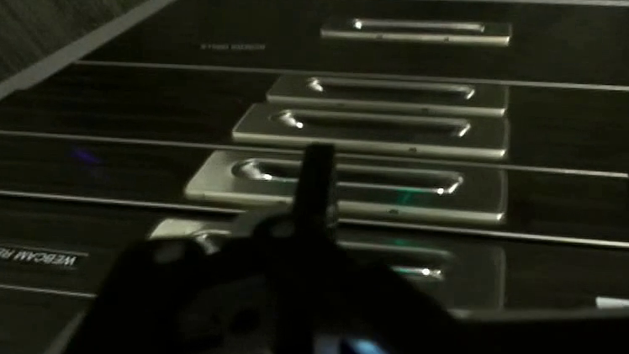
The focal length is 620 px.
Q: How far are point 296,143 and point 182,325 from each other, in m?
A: approx. 0.389 m
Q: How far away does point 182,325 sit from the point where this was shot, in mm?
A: approx. 112 mm
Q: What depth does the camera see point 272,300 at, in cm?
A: approx. 10.8 cm
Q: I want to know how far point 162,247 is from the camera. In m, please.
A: approx. 0.115 m
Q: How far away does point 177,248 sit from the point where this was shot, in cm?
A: approx. 11.4 cm
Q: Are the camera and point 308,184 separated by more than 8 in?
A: no
